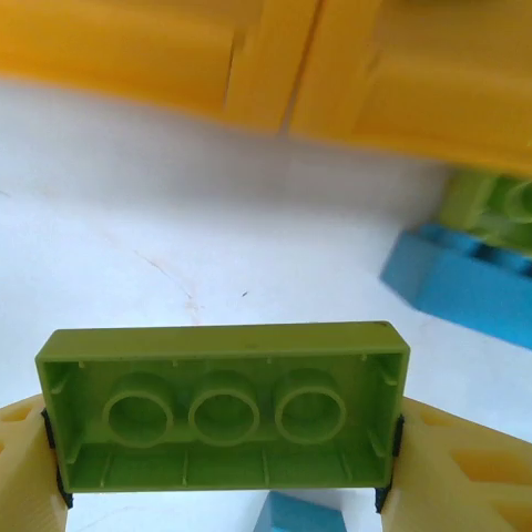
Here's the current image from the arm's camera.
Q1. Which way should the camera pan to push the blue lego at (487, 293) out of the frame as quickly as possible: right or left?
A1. left

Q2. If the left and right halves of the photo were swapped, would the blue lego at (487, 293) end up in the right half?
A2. no

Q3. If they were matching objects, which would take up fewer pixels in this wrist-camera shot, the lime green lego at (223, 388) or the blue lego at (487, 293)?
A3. the blue lego

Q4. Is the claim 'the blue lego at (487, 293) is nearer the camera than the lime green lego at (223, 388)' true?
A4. no

